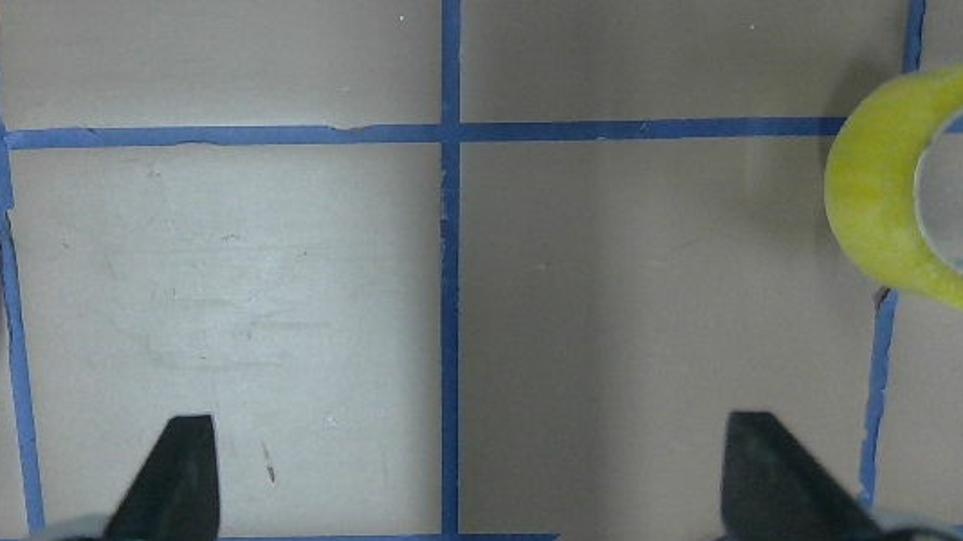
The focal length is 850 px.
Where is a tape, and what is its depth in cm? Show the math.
Location: (884, 139)
Endpoints: (897, 78), (897, 287)
Span in pixels = 287 - 78 = 209 px
Physical span ~ 10.2 cm
Distance from the camera = focal length * physical span / span in pixels = 850 * 10.2 / 209 = 41.5 cm
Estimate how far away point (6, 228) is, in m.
0.454
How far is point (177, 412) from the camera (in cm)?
47.7
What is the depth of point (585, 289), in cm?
46.1
